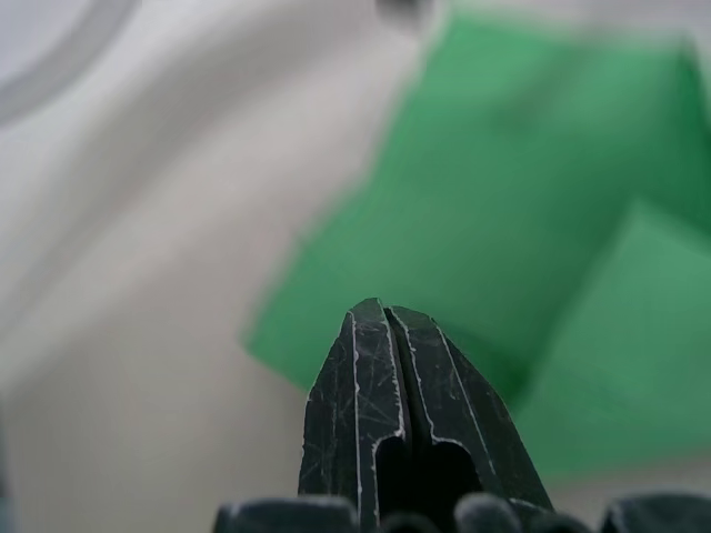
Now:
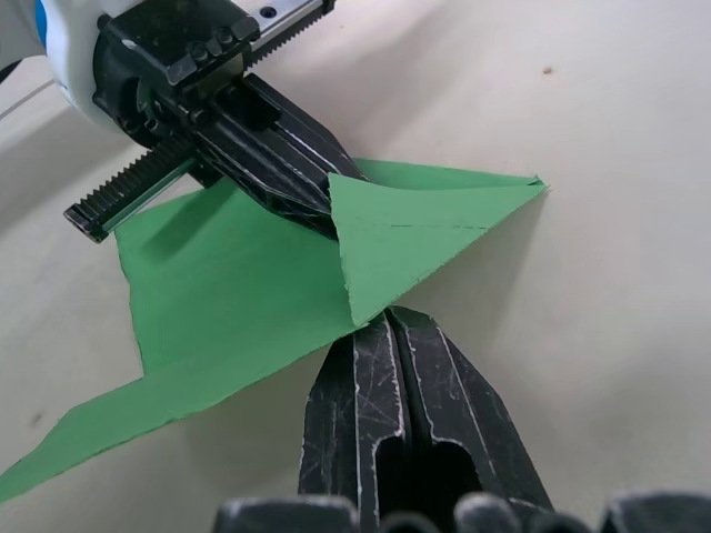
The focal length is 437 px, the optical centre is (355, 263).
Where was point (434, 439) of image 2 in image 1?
on the gripper
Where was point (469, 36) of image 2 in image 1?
out of view
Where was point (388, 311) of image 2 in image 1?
on the gripper
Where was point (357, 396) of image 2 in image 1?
on the gripper
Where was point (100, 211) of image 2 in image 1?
moved
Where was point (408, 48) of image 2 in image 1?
out of view
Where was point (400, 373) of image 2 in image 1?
on the gripper
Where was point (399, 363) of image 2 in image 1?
on the gripper
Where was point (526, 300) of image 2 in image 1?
out of view
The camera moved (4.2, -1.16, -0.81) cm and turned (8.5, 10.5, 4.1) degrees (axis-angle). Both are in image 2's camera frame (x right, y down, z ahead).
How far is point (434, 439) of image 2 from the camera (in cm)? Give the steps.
Same point in image 1: it moves with the camera, so can't triangulate
Depth ≈ 5.8 cm
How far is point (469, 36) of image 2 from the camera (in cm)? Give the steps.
Same point in image 1: out of view, so can't triangulate
Depth ≈ 20.7 cm
